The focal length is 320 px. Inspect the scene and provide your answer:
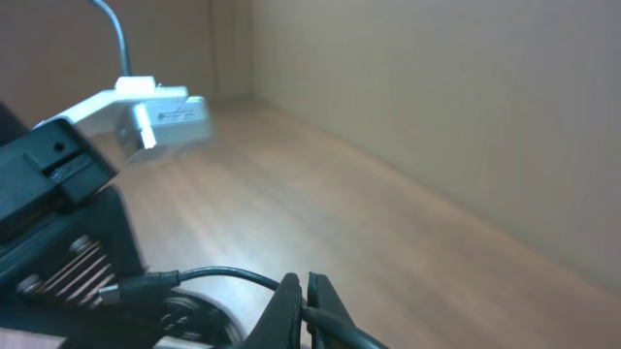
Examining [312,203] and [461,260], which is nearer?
[461,260]

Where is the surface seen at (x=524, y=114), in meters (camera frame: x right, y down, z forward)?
(0.293, -0.079, 0.421)

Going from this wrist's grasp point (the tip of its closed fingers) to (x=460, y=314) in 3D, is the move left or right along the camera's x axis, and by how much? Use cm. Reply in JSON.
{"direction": "right", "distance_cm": 18.1}

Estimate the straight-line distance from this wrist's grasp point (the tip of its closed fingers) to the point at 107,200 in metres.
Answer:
0.097

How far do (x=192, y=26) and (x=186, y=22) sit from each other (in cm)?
1.6

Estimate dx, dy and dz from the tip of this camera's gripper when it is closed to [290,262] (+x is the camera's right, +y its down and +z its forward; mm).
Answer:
(-22, 84, 329)

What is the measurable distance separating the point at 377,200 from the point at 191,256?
310 mm

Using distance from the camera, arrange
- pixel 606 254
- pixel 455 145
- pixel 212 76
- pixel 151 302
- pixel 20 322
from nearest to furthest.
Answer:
pixel 20 322 < pixel 151 302 < pixel 606 254 < pixel 455 145 < pixel 212 76

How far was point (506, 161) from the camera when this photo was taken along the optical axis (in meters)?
0.459

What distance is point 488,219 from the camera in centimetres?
50.9

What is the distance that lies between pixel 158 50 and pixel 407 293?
0.726 m

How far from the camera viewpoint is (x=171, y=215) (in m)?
0.487

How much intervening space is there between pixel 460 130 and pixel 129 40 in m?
0.696

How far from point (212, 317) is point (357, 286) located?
267mm

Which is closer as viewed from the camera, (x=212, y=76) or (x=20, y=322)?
(x=20, y=322)

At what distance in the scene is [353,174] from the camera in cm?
60.6

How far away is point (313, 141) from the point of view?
2.323 ft

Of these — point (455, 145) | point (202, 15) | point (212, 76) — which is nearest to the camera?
point (455, 145)

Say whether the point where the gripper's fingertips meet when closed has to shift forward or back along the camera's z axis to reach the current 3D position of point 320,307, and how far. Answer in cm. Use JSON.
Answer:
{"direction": "back", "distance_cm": 2.5}

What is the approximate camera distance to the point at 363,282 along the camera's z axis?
400 mm

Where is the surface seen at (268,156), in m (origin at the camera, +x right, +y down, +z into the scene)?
(-0.080, -0.035, 0.648)

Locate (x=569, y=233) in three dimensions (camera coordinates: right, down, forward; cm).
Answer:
(35.7, 8.1, 42.4)

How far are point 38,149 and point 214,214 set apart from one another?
39.7 cm

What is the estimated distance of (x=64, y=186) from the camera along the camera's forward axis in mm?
115

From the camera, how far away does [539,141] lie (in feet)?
1.369

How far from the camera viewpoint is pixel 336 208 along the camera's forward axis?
51.8 cm
